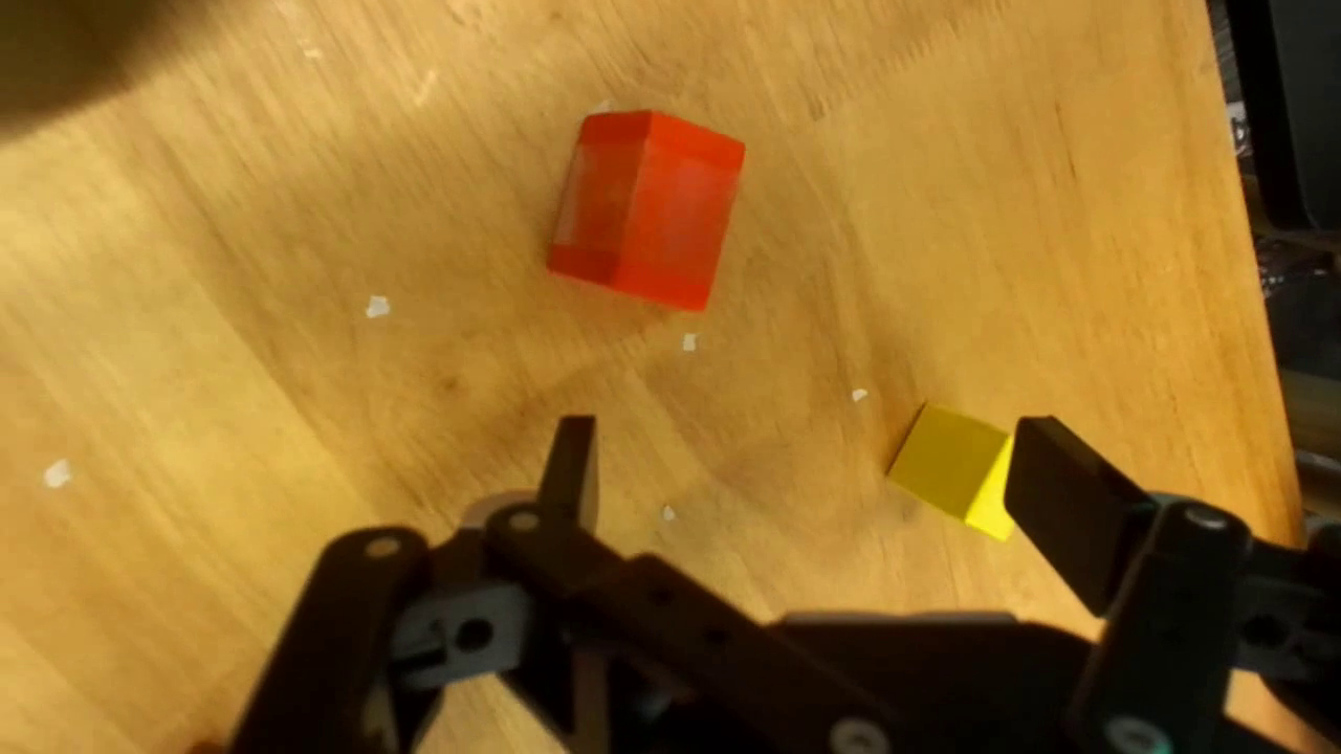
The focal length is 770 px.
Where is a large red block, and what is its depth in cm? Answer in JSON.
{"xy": [655, 214], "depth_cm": 16.9}
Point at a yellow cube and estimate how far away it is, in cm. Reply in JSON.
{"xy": [948, 460], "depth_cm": 23.2}
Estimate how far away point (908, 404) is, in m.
0.244
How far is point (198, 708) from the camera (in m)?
0.191
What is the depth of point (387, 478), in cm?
19.4
